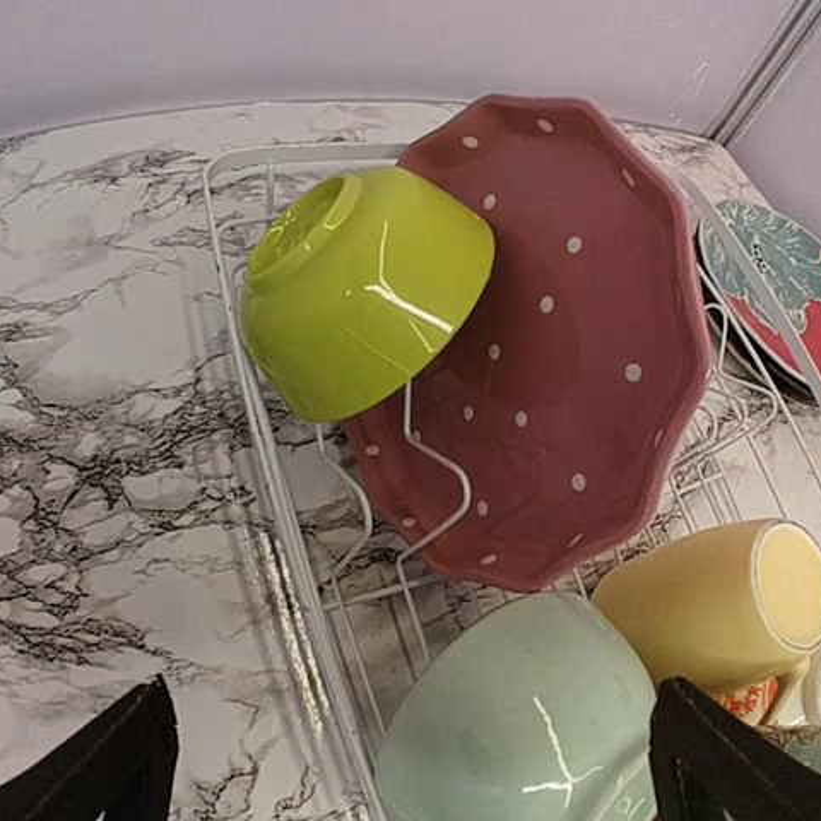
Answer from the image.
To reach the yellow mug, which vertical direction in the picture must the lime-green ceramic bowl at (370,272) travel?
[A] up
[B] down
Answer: [B]
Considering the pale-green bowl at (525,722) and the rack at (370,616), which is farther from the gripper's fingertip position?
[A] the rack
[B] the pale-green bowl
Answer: [A]
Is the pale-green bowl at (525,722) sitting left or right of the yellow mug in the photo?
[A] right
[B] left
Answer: [B]
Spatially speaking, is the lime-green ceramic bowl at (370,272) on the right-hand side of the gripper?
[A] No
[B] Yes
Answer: [A]
